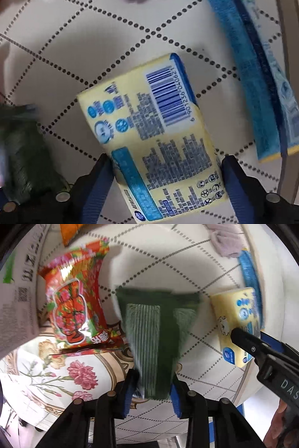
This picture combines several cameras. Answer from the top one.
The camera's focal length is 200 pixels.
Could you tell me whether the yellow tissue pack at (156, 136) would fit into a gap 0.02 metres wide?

No.

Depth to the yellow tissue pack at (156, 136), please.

10.1 centimetres.

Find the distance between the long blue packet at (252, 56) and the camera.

11.2 centimetres.

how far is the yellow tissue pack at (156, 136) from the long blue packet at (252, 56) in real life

7.6 centimetres.

